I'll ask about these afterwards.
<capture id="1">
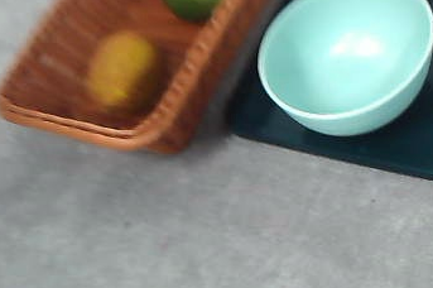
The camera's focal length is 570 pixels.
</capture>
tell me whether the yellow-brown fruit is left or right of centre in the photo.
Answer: Left.
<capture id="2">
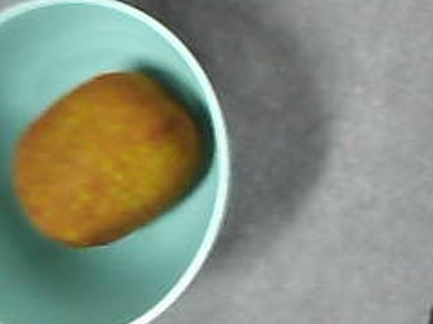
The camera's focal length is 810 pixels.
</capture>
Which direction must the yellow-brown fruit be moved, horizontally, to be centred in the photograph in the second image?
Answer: Right.
